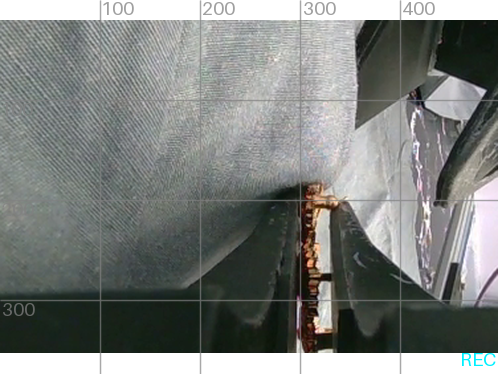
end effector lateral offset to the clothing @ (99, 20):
Left by 3.4 centimetres
